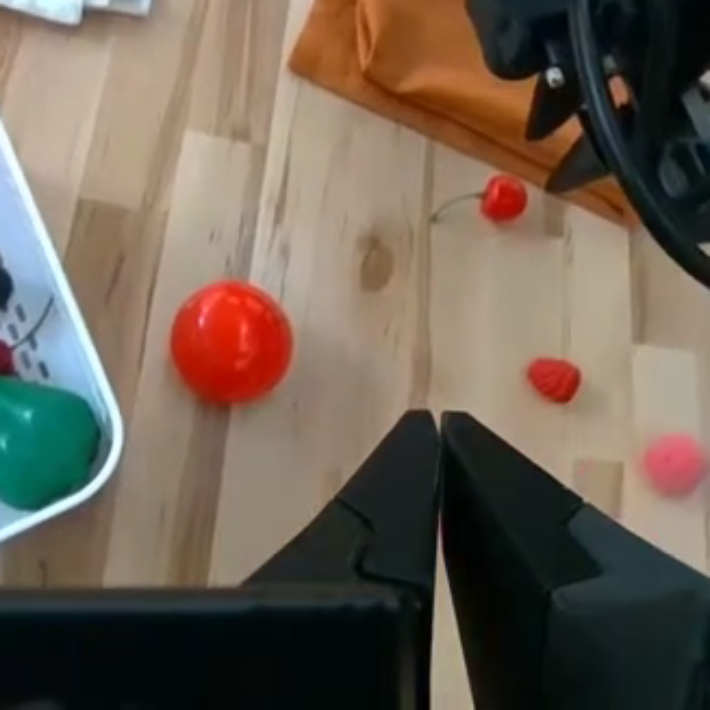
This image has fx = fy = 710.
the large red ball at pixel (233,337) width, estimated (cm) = 5.3
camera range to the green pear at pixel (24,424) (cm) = 27.3
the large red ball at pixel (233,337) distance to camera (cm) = 30.8
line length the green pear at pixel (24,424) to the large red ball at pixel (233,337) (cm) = 8.9
